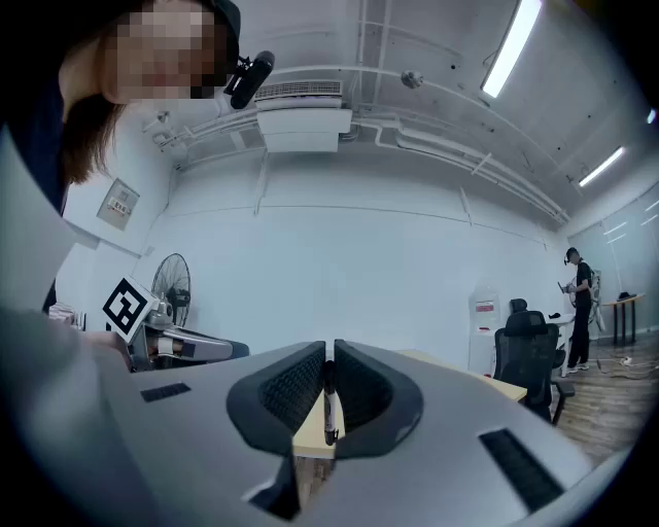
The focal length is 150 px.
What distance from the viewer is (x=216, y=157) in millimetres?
1720

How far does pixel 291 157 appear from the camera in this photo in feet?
5.879

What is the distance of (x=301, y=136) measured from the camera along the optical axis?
1398 millimetres

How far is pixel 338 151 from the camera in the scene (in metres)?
1.818

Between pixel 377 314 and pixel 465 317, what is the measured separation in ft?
3.158

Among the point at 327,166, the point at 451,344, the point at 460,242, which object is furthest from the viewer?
the point at 327,166

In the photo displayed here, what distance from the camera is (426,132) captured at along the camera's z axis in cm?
117.1

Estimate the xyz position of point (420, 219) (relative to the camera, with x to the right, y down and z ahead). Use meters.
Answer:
(0.981, -0.469, 1.507)

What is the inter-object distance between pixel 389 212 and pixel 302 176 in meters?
1.088

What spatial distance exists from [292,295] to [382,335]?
2.718 feet

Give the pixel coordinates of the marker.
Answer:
(327,407)

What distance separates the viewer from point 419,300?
4.176 ft

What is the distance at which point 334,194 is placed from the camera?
1.599 metres

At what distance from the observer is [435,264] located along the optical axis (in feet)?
4.480

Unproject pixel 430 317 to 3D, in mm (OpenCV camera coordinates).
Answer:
(919, 496, 1224)

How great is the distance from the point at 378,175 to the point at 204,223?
2.158 meters

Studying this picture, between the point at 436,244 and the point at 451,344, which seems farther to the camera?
the point at 436,244

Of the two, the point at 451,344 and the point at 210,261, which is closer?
the point at 451,344
